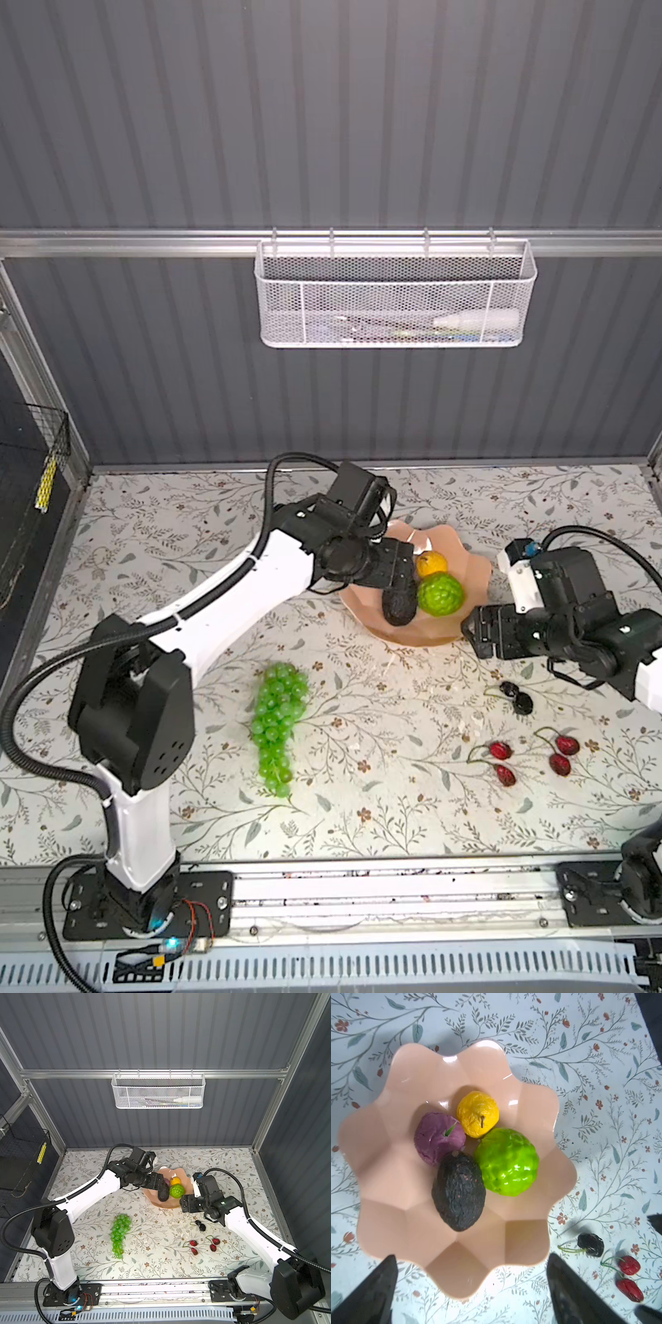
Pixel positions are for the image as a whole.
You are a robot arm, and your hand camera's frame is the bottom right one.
lateral gap from the fingertips to the peach-pink fruit bowl at x=383, y=1153 - left by 3.6 in
jaw tip to the bumpy lime-green ball at x=507, y=1162 distance - 4.4 in
required lateral move for the yellow fruit at x=478, y=1113 - right
the peach-pink fruit bowl at x=383, y=1153 offset from the jaw tips along pointing direction - 4.7 in
tool-frame move to the purple fruit at x=438, y=1140 - left by 1.2 in / up by 0.7 in / forward by 4.6 in
fingertip-to-dark avocado at x=459, y=1190 distance - 3.4 in
